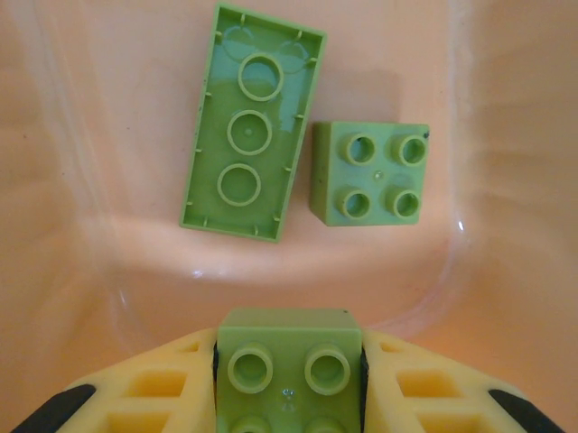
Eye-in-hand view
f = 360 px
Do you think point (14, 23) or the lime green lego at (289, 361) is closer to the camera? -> the lime green lego at (289, 361)
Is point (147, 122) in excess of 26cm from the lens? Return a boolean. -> false
